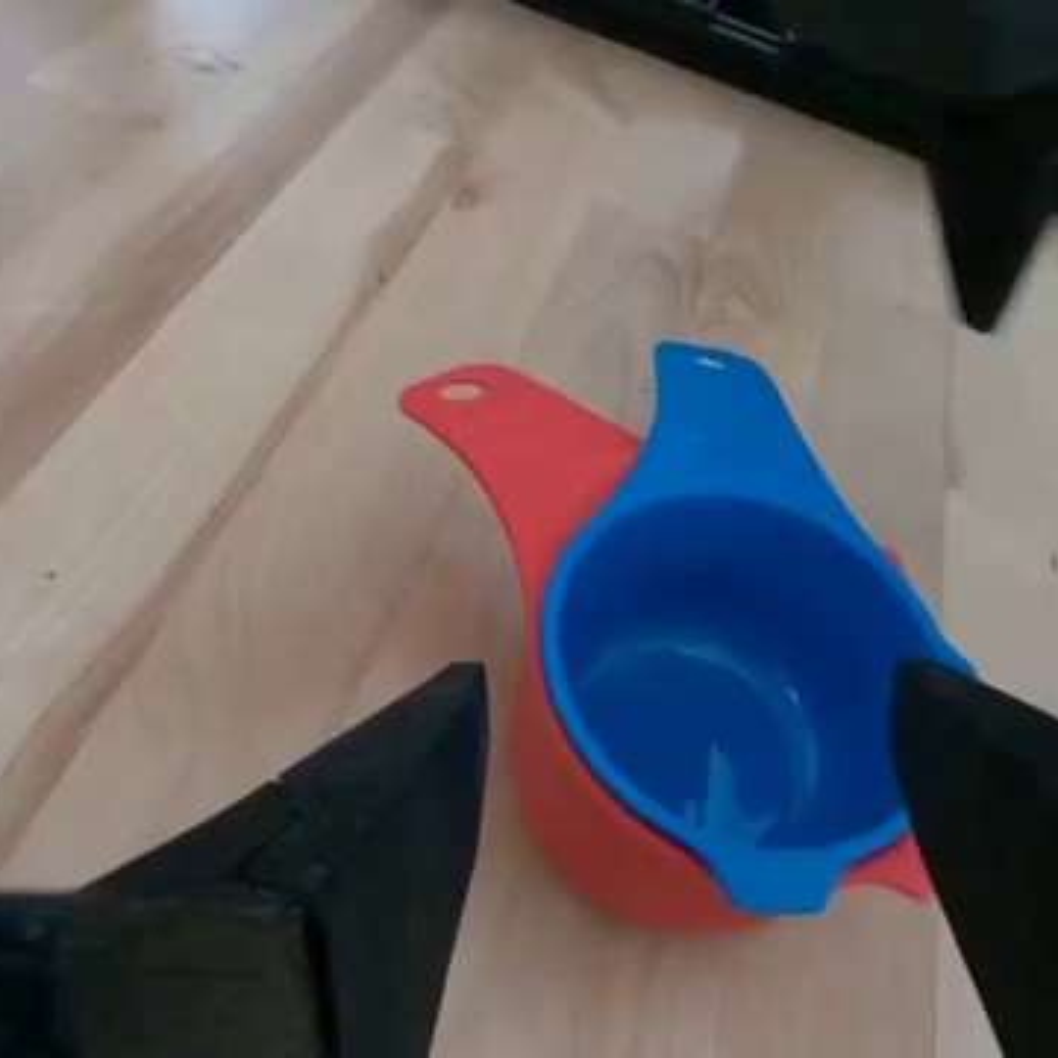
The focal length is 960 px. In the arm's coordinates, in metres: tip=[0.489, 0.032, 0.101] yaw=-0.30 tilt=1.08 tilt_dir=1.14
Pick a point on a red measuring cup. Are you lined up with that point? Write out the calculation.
Red measuring cup: at (598, 847)
Spot straight below the gripper: (522, 967)
Offset right in the picture ≈ 0.009 m
Offset up in the picture ≈ 0.015 m
Picture right, in the arm's axes = (cos(yaw), sin(yaw)) = (cos(-0.30), sin(-0.30)) = (0.955, -0.296)
Picture up, in the arm's axes = (-sin(yaw), cos(yaw)) = (0.296, 0.955)
Move = offset right * picture right + offset up * picture up = 0.009 * (0.955, -0.296) + 0.015 * (0.296, 0.955) = (0.013, 0.012) m
New position = tip + move = (0.489, 0.032) + (0.013, 0.012) = (0.502, 0.044) m
Distance to move = sqrt(0.013^2 + 0.012^2) = 0.018 m
Lined up (within 0.02 m)? 0.018 < 0.02, so yes
